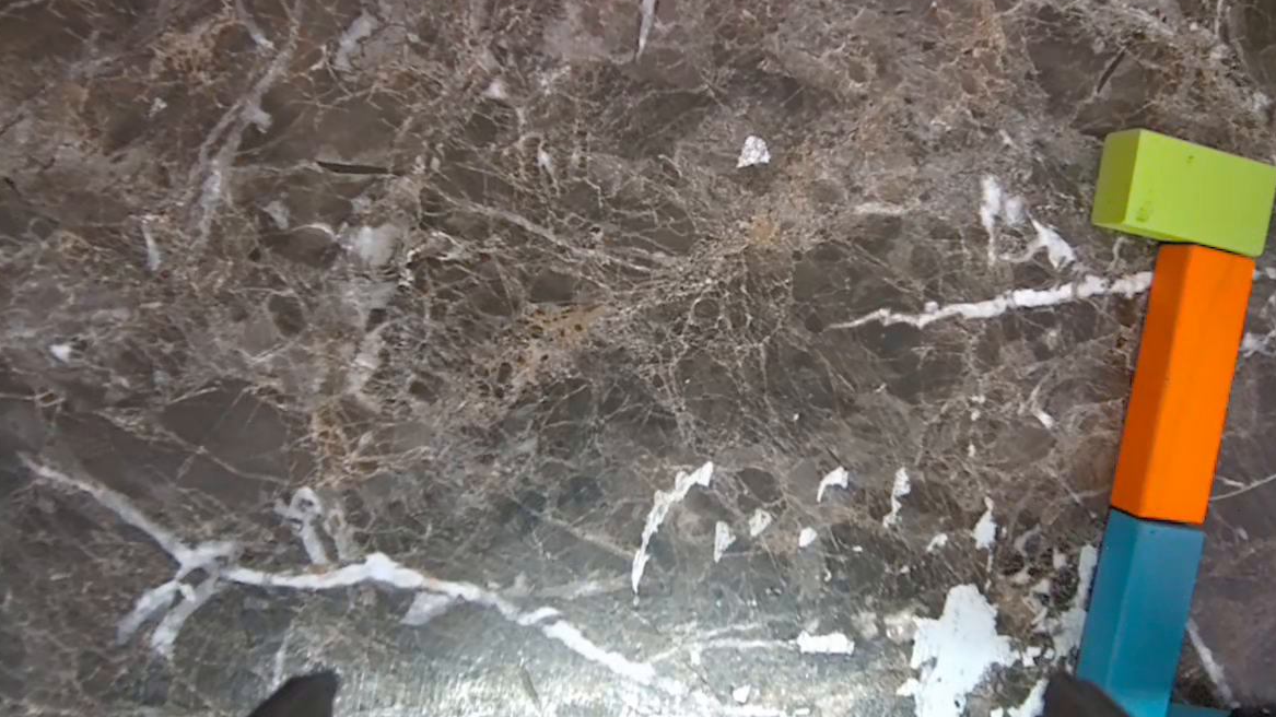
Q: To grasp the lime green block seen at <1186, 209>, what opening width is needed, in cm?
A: 3.2 cm
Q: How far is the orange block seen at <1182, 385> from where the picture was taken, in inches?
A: 9.9 in
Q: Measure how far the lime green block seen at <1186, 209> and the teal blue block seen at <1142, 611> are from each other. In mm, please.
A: 131 mm
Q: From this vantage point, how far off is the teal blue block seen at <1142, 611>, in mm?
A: 256 mm
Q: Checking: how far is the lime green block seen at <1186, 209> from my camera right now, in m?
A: 0.247 m
